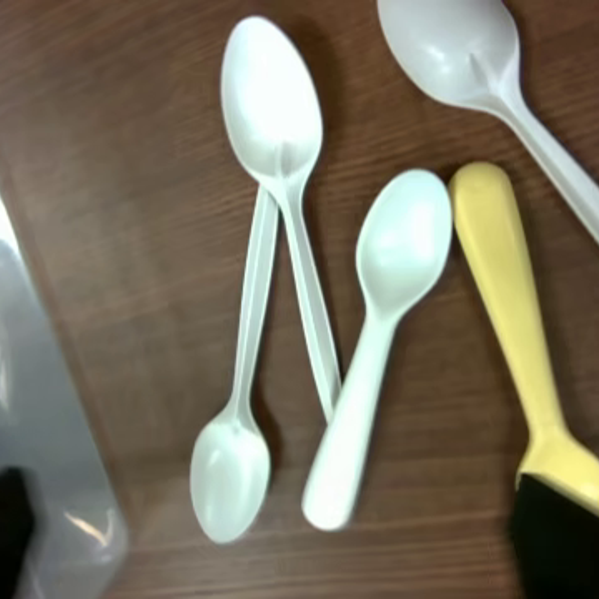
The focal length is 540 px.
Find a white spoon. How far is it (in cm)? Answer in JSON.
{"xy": [405, 235], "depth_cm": 20.6}
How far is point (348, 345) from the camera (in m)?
0.226
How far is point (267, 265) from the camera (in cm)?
22.8
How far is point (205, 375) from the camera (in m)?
0.248
